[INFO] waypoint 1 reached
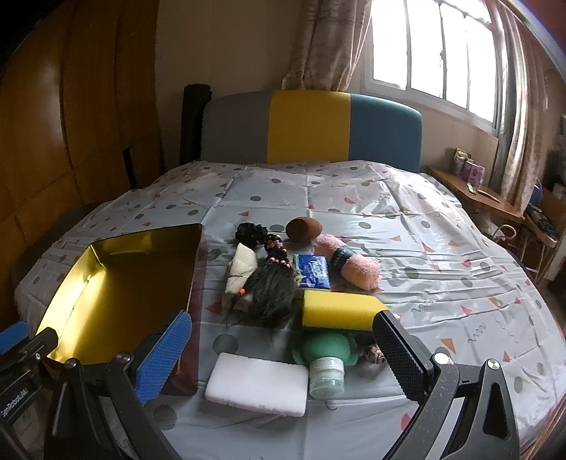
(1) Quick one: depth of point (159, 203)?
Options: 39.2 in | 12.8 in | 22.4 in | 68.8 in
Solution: 22.4 in
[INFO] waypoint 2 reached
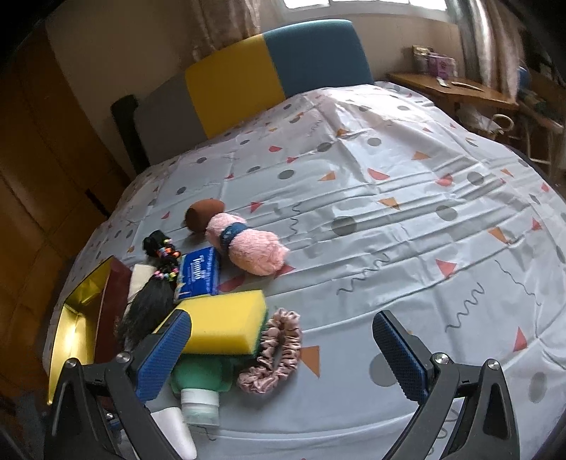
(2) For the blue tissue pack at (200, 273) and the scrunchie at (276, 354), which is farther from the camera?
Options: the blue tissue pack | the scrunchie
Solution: the blue tissue pack
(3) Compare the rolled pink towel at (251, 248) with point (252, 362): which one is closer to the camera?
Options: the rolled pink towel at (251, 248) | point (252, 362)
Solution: point (252, 362)
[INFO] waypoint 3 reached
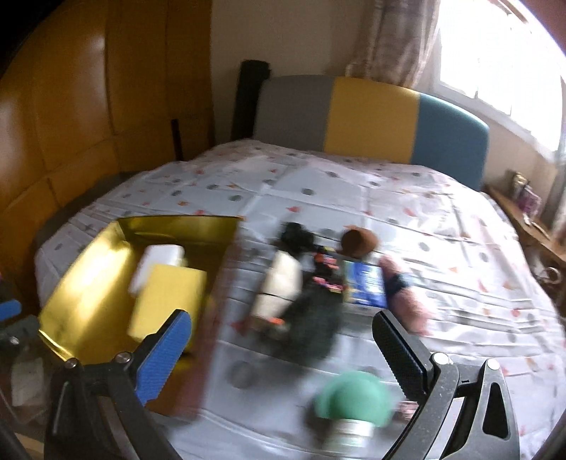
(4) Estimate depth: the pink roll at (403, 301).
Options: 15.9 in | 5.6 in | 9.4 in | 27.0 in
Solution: 9.4 in
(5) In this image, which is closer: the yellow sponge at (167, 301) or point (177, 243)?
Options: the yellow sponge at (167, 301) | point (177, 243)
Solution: the yellow sponge at (167, 301)
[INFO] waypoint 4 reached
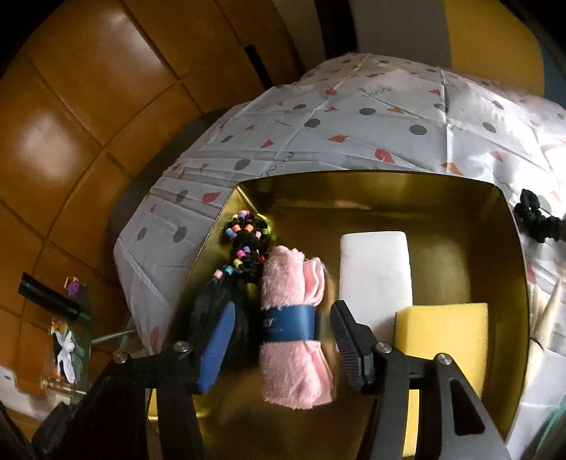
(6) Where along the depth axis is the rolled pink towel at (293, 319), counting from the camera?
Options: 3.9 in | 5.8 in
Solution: 5.8 in
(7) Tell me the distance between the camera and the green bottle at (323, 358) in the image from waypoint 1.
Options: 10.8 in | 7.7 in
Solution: 7.7 in
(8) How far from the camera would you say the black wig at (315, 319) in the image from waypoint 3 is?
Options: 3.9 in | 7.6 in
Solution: 7.6 in
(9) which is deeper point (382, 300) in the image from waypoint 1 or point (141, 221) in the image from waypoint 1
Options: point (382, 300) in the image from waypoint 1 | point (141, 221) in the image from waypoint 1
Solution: point (141, 221) in the image from waypoint 1
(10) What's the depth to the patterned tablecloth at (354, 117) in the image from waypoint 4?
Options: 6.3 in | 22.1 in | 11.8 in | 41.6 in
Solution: 11.8 in
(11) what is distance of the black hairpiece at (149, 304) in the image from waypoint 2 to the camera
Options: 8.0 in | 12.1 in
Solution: 8.0 in
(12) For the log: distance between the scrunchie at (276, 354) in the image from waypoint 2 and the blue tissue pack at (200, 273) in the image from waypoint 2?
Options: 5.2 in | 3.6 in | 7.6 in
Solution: 5.2 in
